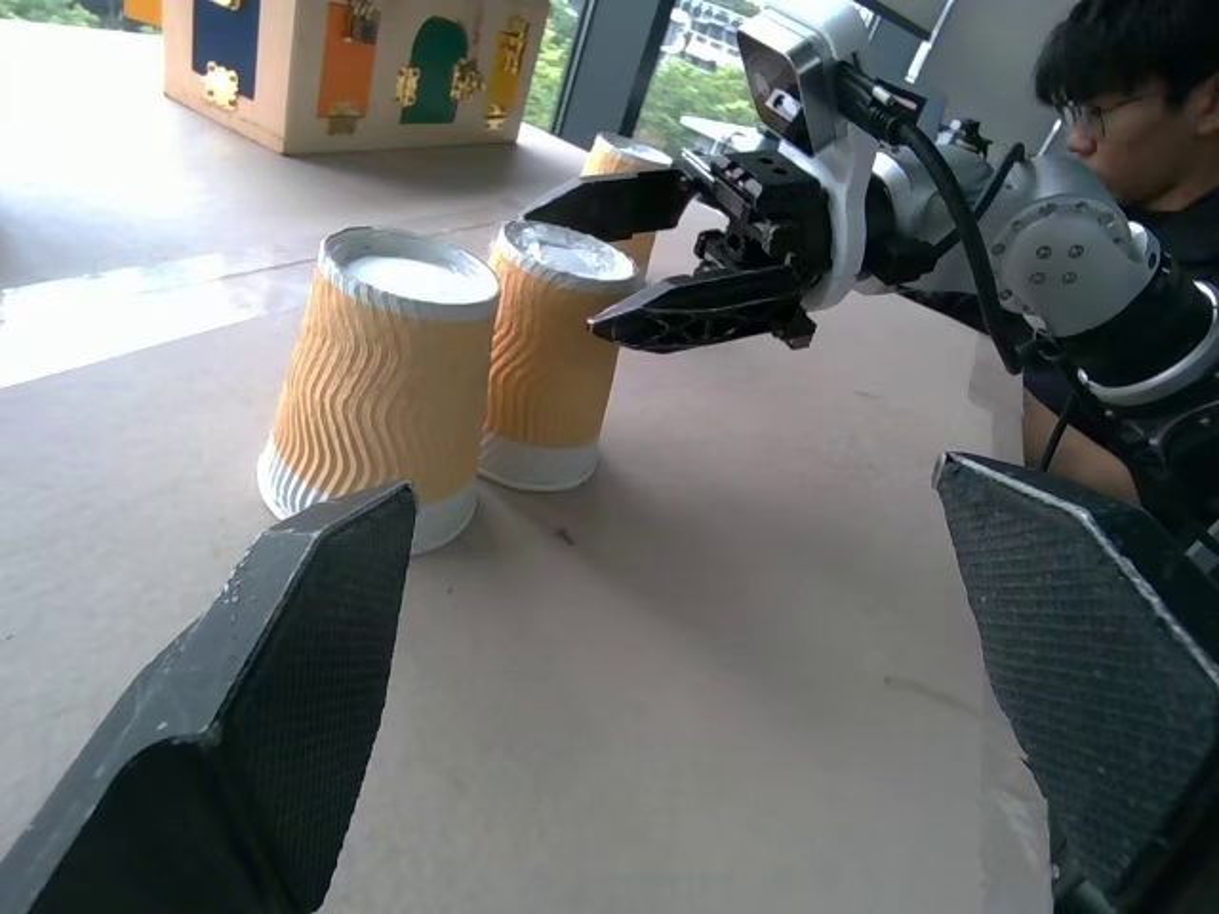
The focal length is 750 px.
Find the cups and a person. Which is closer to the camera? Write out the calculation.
Cups: at (383, 391), depth ≈ 21.7 cm
Person: at (1143, 96), depth ≈ 82.9 cm
Compare the depths: 21.7 < 82.9
Closer: cups
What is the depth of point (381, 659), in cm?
8.8
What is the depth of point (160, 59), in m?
0.586
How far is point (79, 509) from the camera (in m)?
0.219
